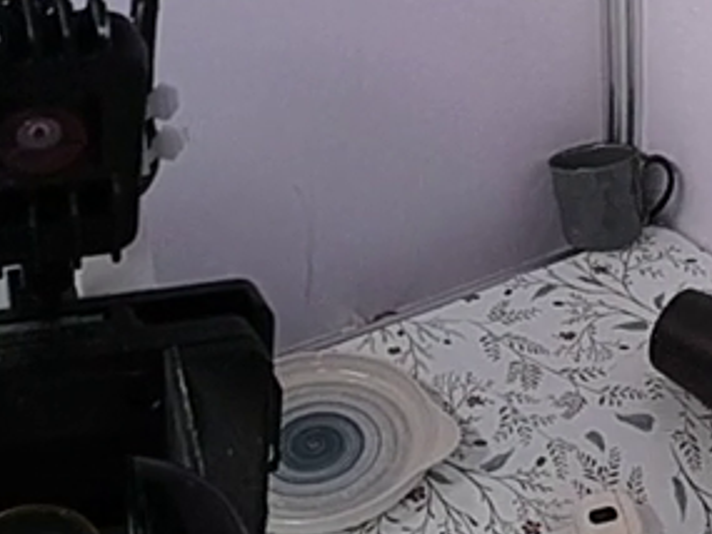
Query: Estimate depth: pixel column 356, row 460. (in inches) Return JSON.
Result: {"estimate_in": 24.6}
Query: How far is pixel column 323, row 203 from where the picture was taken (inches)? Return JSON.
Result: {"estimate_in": 30.5}
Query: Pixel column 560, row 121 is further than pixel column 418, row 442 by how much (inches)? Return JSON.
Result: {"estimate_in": 8.5}
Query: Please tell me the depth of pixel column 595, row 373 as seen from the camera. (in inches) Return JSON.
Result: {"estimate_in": 27.0}
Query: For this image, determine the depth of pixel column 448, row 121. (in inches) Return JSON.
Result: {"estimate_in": 31.0}
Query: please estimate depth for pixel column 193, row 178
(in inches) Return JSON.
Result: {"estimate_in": 28.0}
